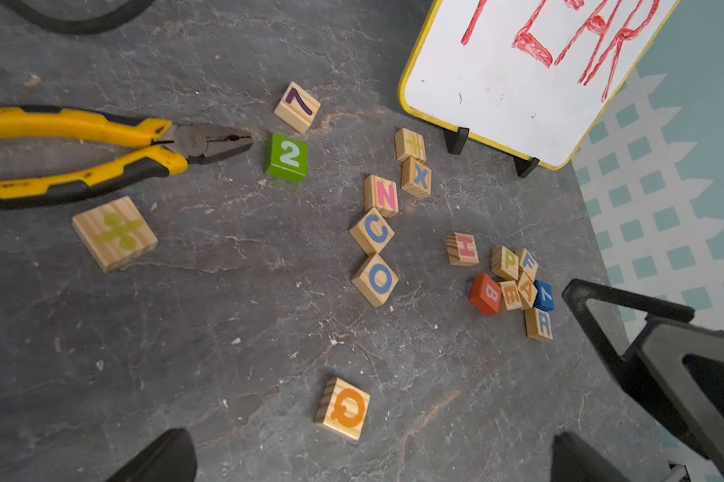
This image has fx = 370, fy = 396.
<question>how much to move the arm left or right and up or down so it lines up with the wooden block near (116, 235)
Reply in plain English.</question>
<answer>Relative to where the gripper currently aims, the wooden block near (116, 235) lies 139 mm left and 1 mm up.</answer>
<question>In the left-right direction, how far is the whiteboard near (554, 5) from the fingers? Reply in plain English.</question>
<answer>Measured sideways from the fingers, the position of the whiteboard near (554, 5) is 188 mm right.</answer>
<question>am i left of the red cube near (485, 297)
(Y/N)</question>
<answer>Y</answer>
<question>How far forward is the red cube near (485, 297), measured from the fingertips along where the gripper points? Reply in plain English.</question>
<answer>The fingertips would draw even with the red cube near (485, 297) after a forward move of 249 mm.</answer>
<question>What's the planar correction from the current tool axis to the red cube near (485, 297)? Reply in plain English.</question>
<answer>To line the gripper up with the red cube near (485, 297) in its own frame, it should move 120 mm right and 125 mm down.</answer>
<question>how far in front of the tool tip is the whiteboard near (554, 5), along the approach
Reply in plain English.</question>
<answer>Along where the gripper points, the separation between its tips and the whiteboard near (554, 5) is 369 mm.</answer>
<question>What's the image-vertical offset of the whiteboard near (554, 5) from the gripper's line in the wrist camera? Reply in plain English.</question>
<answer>In the tool frame, the up-or-down offset from the tool line to the whiteboard near (554, 5) is 123 mm up.</answer>
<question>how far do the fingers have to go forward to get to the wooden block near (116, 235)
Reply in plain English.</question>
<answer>Along where the gripper points, the separation between its tips and the wooden block near (116, 235) is 122 mm.</answer>
